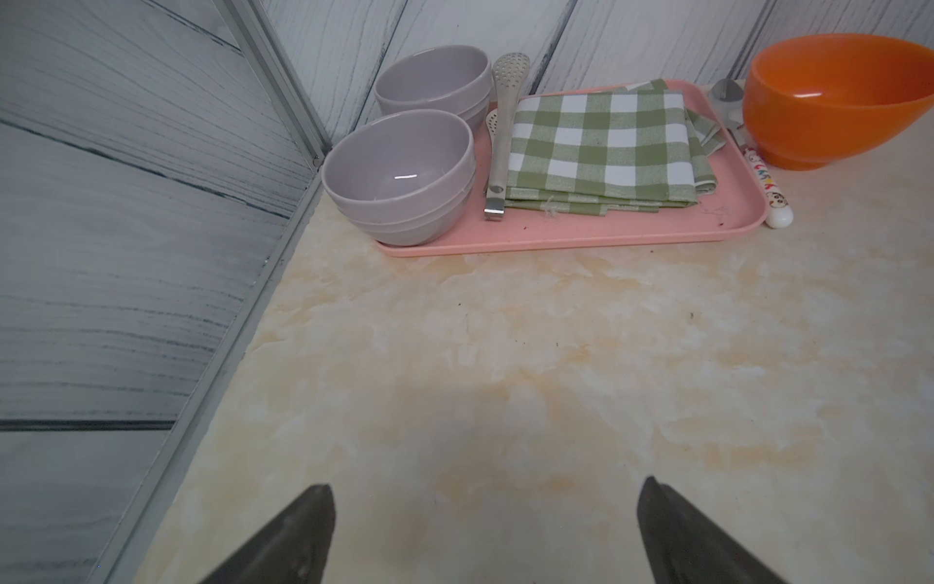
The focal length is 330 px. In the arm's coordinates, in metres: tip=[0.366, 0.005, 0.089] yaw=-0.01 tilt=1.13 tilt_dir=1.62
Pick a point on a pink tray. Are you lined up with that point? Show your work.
Pink tray: pixel (581, 235)
Spot straight below the gripper: (501, 528)
Error right in the picture ≈ 0.069 m
Error up in the picture ≈ 0.174 m
Picture right, in the arm's axes = (cos(yaw), sin(yaw)) = (cos(-0.01), sin(-0.01)) = (1.000, -0.010)
Picture up, in the arm's axes = (-sin(yaw), cos(yaw)) = (0.010, 1.000)
Move = error right · picture right + error up · picture up = 0.069 · (1.000, -0.010) + 0.174 · (0.010, 1.000) = (0.071, 0.173) m
Target = tip + move = (0.366, 0.005) + (0.071, 0.173) = (0.437, 0.178) m
Distance to move = √(0.071² + 0.173²) = 0.187 m
Lined up (within 0.02 m)? 0.187 ≥ 0.02, so no
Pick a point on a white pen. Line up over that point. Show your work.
White pen: pixel (771, 195)
Spot straight below the gripper: (501, 528)
Error right in the picture ≈ 0.207 m
Error up in the picture ≈ 0.188 m
Picture right, in the arm's axes = (cos(yaw), sin(yaw)) = (cos(-0.01), sin(-0.01)) = (1.000, -0.010)
Picture up, in the arm's axes = (-sin(yaw), cos(yaw)) = (0.010, 1.000)
Move = error right · picture right + error up · picture up = 0.207 · (1.000, -0.010) + 0.188 · (0.010, 1.000) = (0.209, 0.186) m
Target = tip + move = (0.366, 0.005) + (0.209, 0.186) = (0.575, 0.191) m
Distance to move = √(0.209² + 0.186²) = 0.280 m
Lined up before moving (within 0.02 m)? 0.280 ≥ 0.02, so no
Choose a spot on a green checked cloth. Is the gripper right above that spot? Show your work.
Green checked cloth: pixel (601, 141)
Spot straight below the gripper: (501, 528)
Error right in the picture ≈ 0.102 m
Error up in the picture ≈ 0.262 m
Picture right, in the arm's axes = (cos(yaw), sin(yaw)) = (cos(-0.01), sin(-0.01)) = (1.000, -0.010)
Picture up, in the arm's axes = (-sin(yaw), cos(yaw)) = (0.010, 1.000)
Move = error right · picture right + error up · picture up = 0.102 · (1.000, -0.010) + 0.262 · (0.010, 1.000) = (0.105, 0.261) m
Target = tip + move = (0.366, 0.005) + (0.105, 0.261) = (0.471, 0.266) m
Distance to move = √(0.105² + 0.261²) = 0.281 m
Lined up (within 0.02 m)? 0.281 ≥ 0.02, so no
